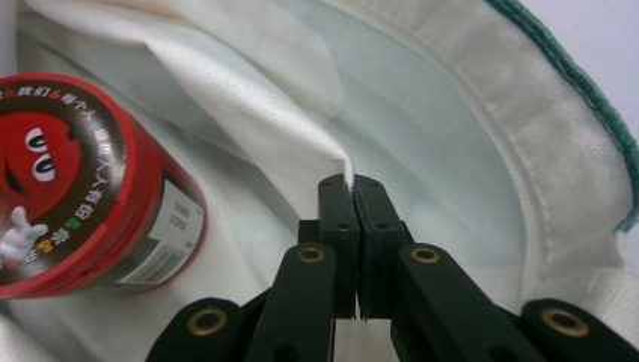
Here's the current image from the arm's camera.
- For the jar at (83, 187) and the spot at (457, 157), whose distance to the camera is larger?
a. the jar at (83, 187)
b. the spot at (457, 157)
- b
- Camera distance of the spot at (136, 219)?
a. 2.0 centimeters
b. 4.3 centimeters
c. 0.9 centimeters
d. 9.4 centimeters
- d
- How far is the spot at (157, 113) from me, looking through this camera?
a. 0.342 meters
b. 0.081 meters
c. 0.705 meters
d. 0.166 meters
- d
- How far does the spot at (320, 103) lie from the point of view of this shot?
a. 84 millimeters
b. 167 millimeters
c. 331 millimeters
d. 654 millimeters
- b
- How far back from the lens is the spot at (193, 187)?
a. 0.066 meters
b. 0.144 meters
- b
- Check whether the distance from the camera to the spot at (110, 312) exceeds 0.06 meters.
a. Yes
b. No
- a
